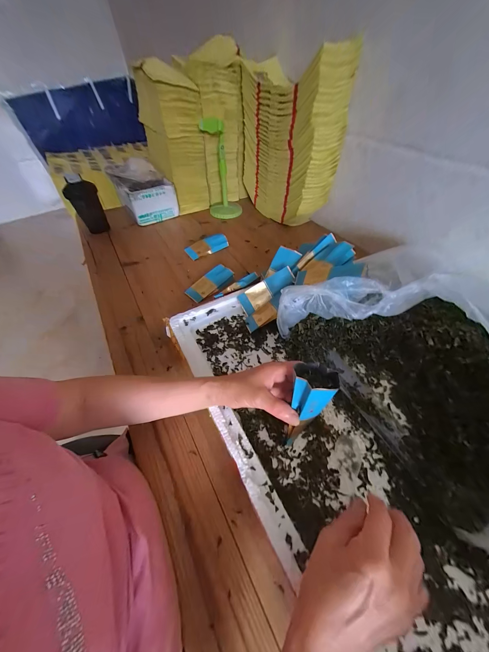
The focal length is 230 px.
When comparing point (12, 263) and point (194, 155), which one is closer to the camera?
point (194, 155)

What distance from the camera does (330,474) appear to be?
311mm

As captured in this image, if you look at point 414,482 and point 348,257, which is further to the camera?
point 348,257

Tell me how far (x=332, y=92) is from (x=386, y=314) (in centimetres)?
55.9

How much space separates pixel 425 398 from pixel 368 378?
82 mm

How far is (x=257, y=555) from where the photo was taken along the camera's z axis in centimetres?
27.8

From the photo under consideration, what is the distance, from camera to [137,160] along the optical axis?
0.727 meters

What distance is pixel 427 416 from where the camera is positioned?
0.348 metres

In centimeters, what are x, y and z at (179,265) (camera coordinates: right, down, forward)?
(-18.6, -17.3, 65.3)

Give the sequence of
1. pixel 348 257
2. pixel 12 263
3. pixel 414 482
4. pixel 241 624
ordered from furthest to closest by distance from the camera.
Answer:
1. pixel 12 263
2. pixel 348 257
3. pixel 414 482
4. pixel 241 624

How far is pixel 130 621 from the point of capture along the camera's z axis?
0.695 ft

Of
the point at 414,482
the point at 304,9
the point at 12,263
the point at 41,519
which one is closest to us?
the point at 41,519

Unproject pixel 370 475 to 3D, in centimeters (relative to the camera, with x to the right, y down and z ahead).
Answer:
(17.1, 20.4, 31.1)

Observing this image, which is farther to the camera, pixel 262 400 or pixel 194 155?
pixel 194 155

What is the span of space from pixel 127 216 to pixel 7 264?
172.8 cm

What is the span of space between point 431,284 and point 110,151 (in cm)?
218.4

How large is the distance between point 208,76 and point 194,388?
84.7cm

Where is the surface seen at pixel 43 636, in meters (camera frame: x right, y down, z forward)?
(-0.122, 0.189, 0.139)

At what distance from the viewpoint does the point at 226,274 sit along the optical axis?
603mm

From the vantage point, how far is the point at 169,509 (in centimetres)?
30.9

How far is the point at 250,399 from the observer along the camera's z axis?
0.294m

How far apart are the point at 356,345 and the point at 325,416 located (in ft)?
0.498

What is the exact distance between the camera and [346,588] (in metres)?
0.181
